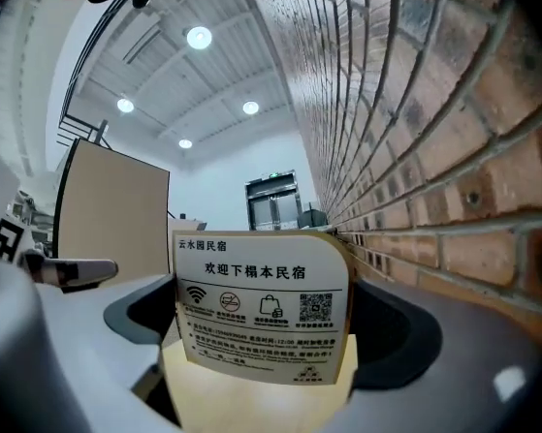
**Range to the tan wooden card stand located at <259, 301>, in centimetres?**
7.9 centimetres

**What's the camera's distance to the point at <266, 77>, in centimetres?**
315.6 centimetres

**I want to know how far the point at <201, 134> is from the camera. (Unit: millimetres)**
4911 millimetres

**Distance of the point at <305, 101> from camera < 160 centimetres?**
yes

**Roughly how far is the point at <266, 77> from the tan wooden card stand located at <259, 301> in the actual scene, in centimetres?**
502.9 centimetres

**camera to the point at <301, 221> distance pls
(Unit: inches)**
87.7 inches

